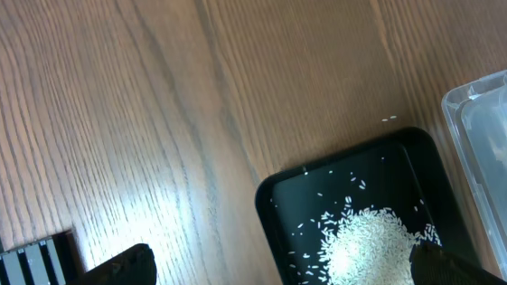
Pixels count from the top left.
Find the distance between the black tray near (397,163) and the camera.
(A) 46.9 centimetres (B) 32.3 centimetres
B
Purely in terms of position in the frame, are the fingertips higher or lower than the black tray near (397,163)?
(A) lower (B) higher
A
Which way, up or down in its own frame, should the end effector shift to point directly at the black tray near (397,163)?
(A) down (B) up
A
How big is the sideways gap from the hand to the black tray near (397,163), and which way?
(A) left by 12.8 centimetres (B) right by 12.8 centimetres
B
